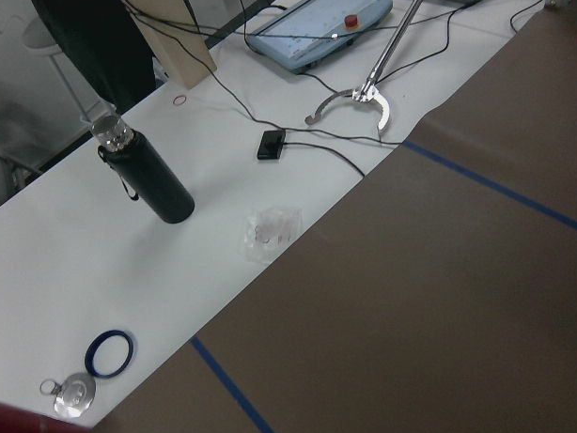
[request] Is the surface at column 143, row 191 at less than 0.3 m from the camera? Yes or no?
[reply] no
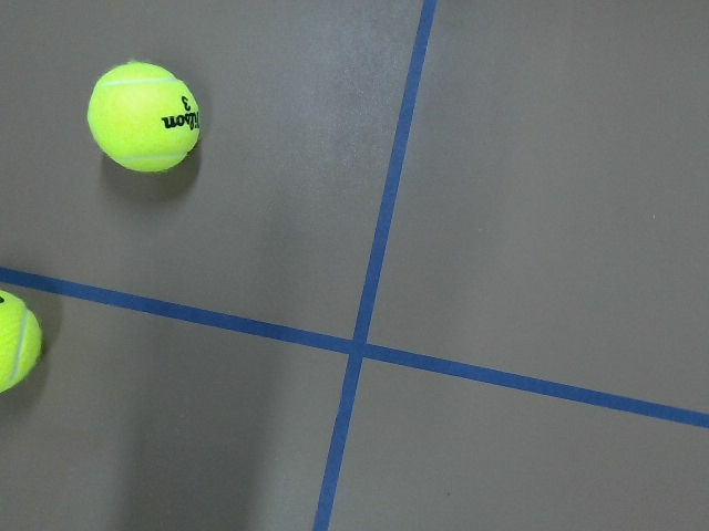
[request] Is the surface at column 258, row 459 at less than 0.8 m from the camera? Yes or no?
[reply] yes
